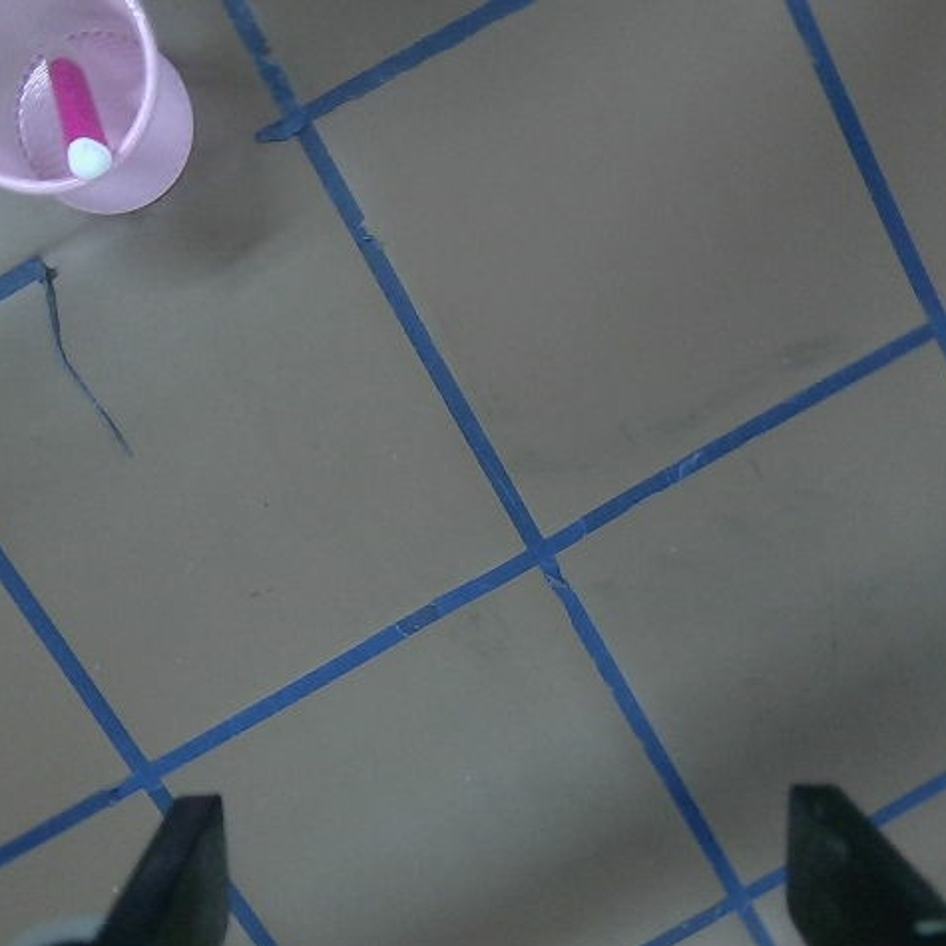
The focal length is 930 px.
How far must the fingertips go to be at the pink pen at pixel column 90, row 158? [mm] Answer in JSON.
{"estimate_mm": 274}

